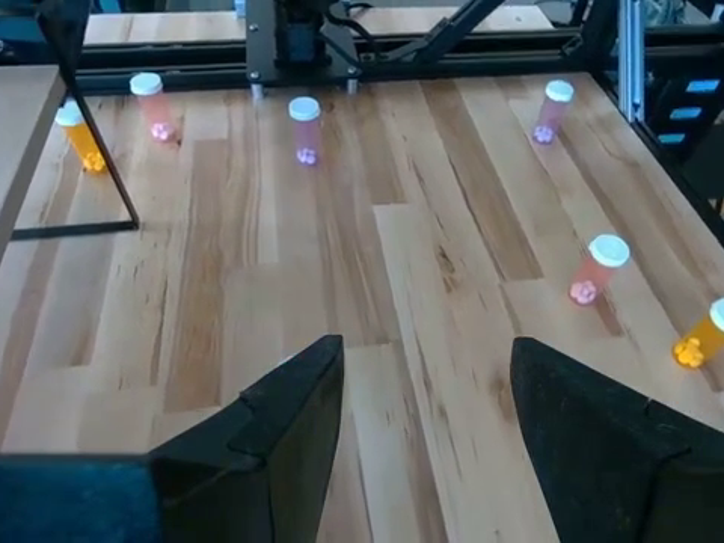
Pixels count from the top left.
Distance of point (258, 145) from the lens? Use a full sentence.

Along the camera's viewing axis, point (258, 145) is 505 millimetres out.

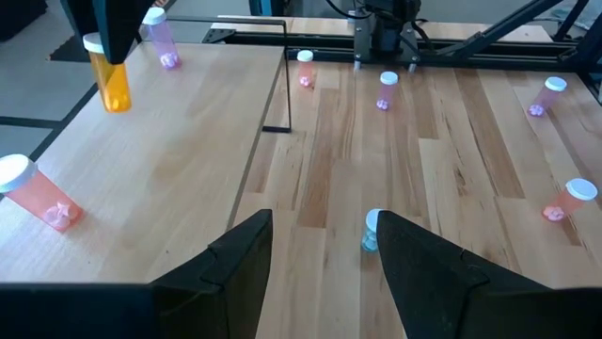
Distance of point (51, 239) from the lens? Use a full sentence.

Along the camera's viewing axis, point (51, 239) is 226 millimetres out.

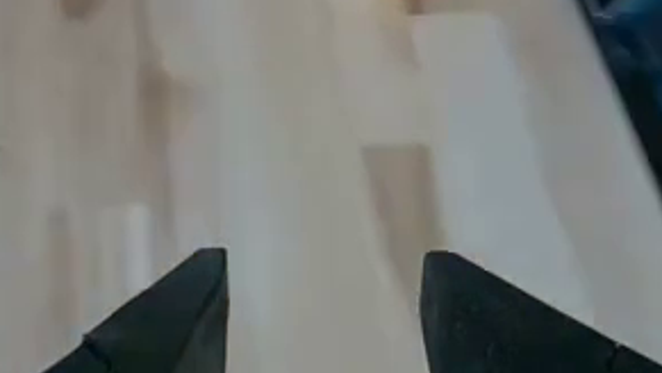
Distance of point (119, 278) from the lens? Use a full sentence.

Along the camera's viewing axis, point (119, 278) is 282 millimetres out.

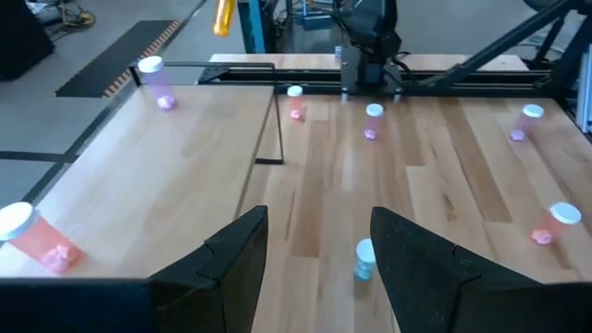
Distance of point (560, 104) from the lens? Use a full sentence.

Along the camera's viewing axis, point (560, 104) is 581 millimetres out.

